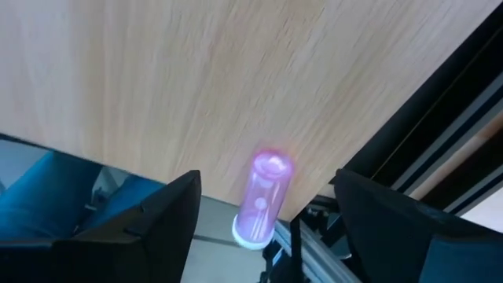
Project the fingertip-to-pink bottle at 271,172 vector onto the approach axis: how long is it? Tell me briefly.
Close to 30 millimetres.

